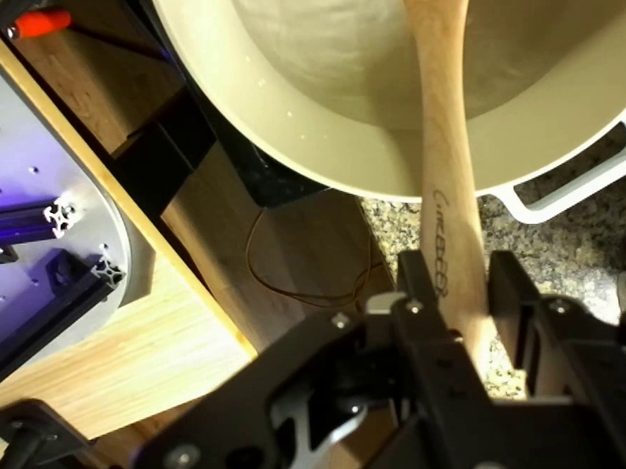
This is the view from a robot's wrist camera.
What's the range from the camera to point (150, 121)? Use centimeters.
69.6 centimeters.

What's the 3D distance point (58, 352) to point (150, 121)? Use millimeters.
306 millimeters.

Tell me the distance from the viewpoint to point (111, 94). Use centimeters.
136.1 centimeters.

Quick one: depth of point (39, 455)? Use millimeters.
620 millimeters.

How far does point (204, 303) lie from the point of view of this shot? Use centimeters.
50.5 centimeters.

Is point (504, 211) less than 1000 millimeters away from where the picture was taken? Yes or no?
Yes.

